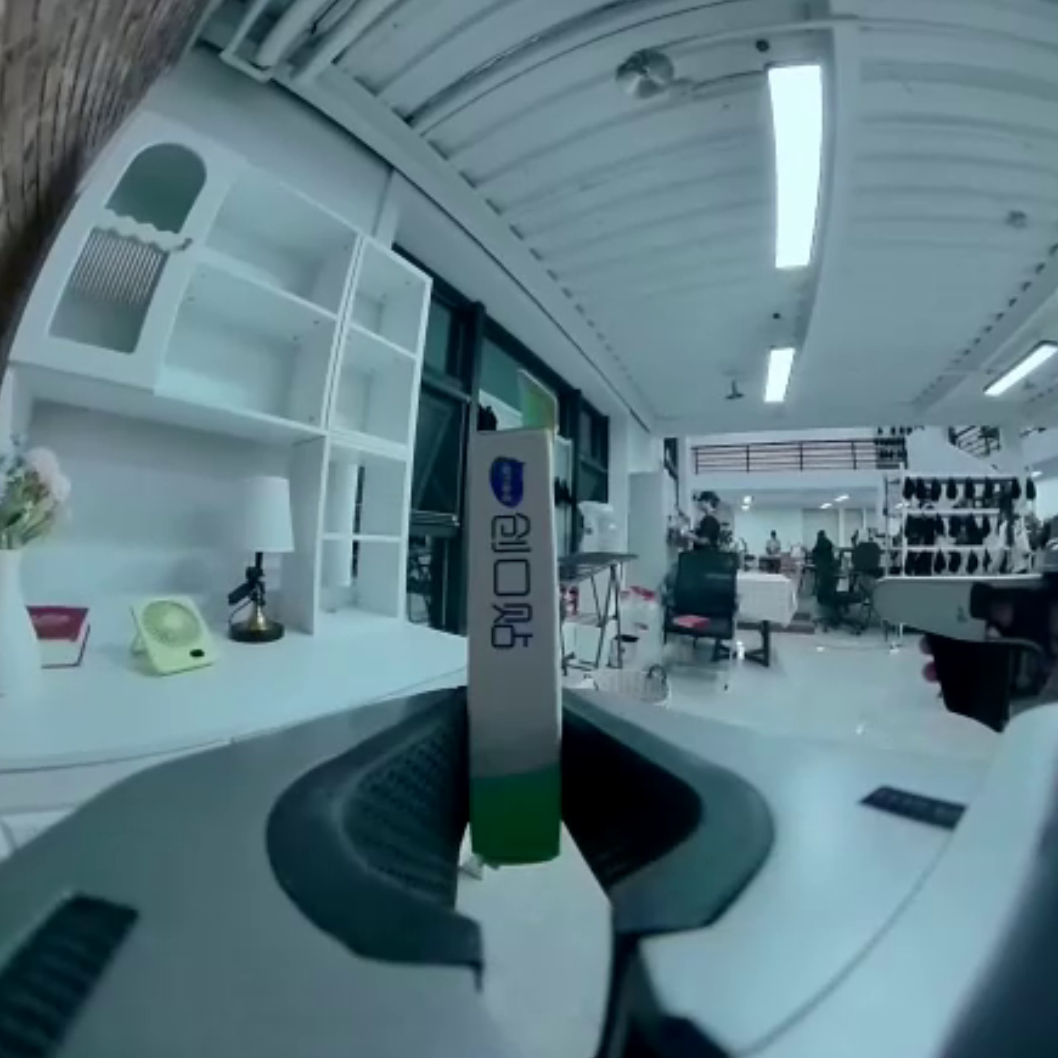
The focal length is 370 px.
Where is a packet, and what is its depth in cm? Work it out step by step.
Pixel: (514, 609)
Edges: (468, 646), (560, 646)
Size in the image = 560 - 468 = 92 px
True size ≈ 2.4 cm
Distance from the camera = focal length · true size / size in the image = 370 · 2.4 / 92 = 9.7 cm
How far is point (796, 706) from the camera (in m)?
1.821
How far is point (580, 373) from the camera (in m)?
3.370
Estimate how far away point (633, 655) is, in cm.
287.9
